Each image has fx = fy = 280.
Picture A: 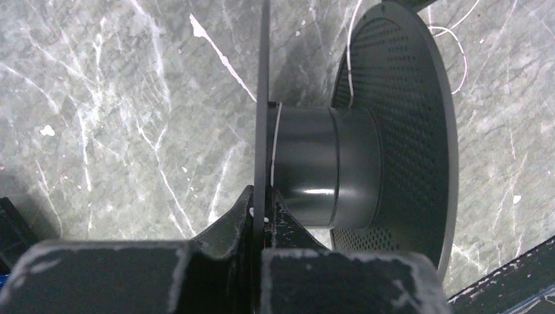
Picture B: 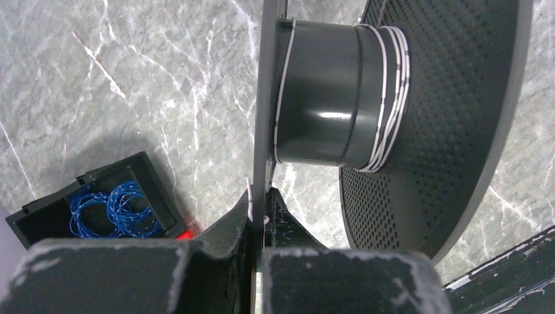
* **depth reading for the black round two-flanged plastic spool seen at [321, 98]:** 13.7 centimetres
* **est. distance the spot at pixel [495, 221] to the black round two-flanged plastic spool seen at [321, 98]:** 37.3 centimetres
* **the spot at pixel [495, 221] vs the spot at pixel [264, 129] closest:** the spot at pixel [264, 129]
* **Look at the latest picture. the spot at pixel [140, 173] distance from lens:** 36.2 centimetres
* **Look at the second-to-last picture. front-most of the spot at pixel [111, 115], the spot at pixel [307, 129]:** the spot at pixel [307, 129]
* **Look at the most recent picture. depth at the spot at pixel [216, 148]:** 38.5 centimetres
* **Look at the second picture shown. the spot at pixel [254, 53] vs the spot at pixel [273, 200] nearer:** the spot at pixel [273, 200]
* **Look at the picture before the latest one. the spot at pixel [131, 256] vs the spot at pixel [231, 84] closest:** the spot at pixel [131, 256]
